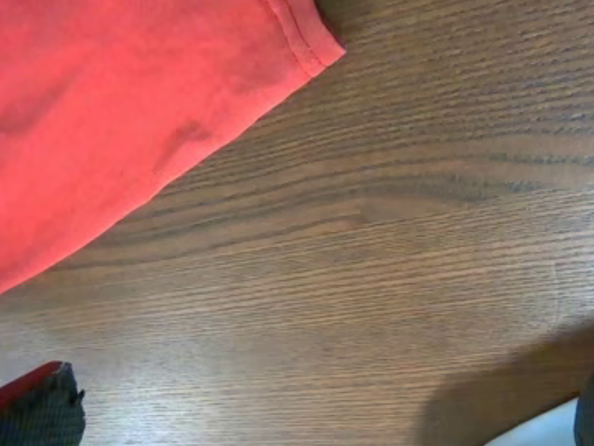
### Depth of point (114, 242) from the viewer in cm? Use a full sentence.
From the viewpoint of this photo, point (114, 242) is 25.0 cm away.

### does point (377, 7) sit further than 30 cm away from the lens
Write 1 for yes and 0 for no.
0

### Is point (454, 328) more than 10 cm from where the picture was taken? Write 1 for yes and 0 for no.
1

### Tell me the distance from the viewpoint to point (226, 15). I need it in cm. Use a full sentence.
The range from the camera to point (226, 15) is 19.7 cm.

